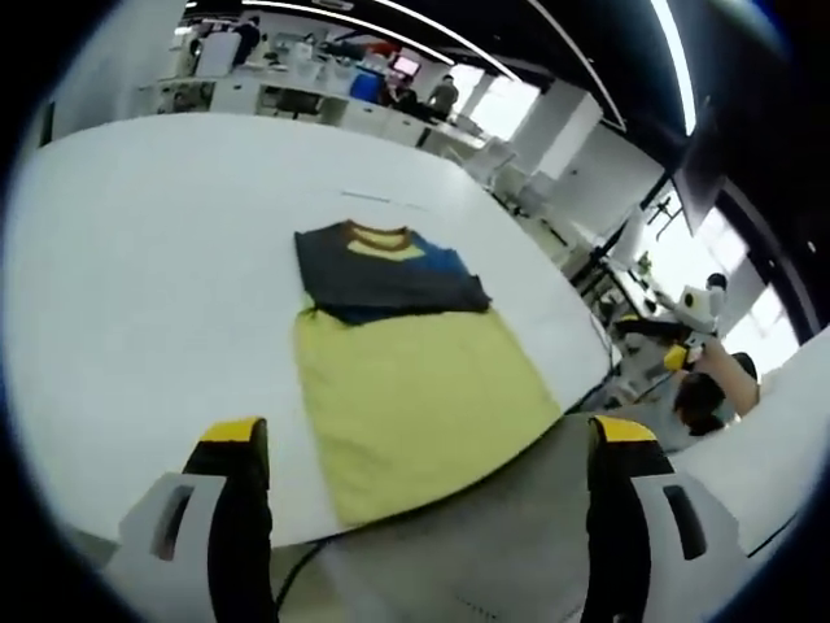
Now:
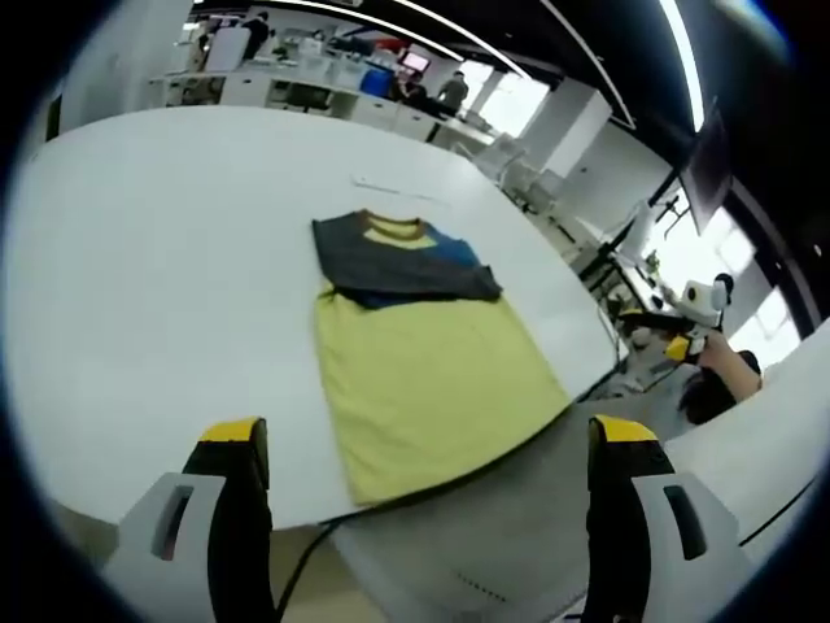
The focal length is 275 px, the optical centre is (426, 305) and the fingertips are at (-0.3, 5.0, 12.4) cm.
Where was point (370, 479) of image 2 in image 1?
[355, 499]
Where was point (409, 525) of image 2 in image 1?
[399, 543]
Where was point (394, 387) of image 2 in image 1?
[379, 405]
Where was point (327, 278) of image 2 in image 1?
[308, 293]
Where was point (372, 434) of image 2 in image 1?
[357, 454]
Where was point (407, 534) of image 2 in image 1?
[398, 552]
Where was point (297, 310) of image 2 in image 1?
[279, 328]
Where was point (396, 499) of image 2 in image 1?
[383, 518]
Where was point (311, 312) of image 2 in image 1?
[293, 329]
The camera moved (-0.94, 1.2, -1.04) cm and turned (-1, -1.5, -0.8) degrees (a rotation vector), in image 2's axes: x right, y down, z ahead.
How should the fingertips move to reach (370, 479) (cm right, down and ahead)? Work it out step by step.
In image 1: (355, 499)
Lens distortion: too large to triangulate
Estimated depth ≈ 20.8 cm
Right of the camera ≈ -5.1 cm
Down from the camera ≈ 15.7 cm
From the fingertips = (right, down, depth) - fingertips = (-5.1, 15.7, 20.8) - (-0.3, 5.0, 12.4) = (-4.8, 10.7, 8.4) cm
Between the fingers? no
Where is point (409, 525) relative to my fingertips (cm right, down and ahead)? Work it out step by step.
In image 1: (399, 543)
Lens distortion: too large to triangulate
Estimated depth ≈ 19.9 cm
Right of the camera ≈ -1.7 cm
Down from the camera ≈ 20.9 cm
From the fingertips = (right, down, depth) - fingertips = (-1.7, 20.9, 19.9) - (-0.3, 5.0, 12.4) = (-1.4, 15.9, 7.5) cm
Between the fingers? no
